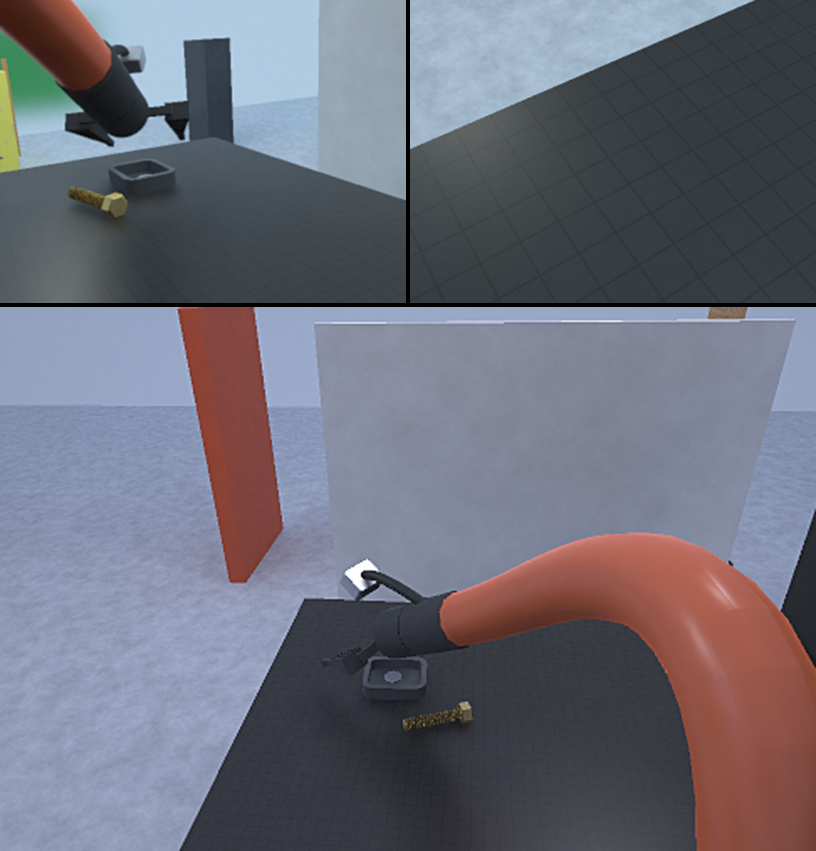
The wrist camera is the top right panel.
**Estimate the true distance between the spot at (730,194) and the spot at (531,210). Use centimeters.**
7.6 cm

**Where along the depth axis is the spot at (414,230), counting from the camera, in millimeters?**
177 mm

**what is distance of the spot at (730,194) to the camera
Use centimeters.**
18.0 cm

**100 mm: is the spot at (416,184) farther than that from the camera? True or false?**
true

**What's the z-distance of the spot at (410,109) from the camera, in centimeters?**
113.8 cm

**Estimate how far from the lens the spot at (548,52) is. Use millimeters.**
1239 mm

